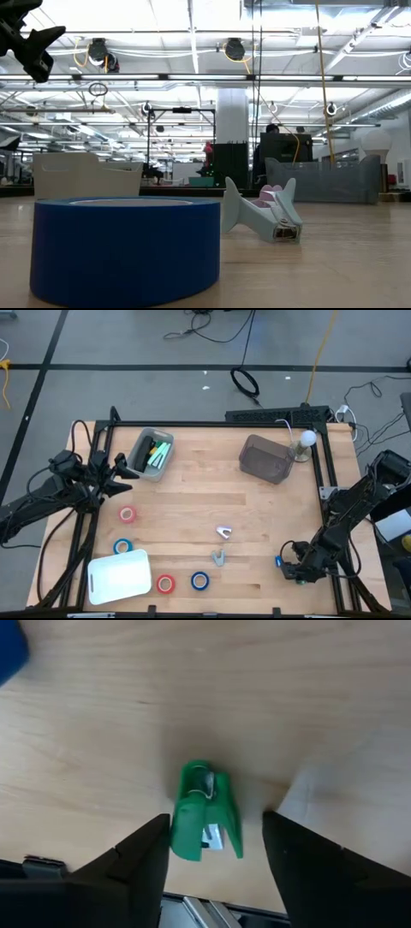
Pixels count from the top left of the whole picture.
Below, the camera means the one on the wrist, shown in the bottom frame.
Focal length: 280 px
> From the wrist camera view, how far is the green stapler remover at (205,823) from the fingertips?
I estimate 0.021 meters.
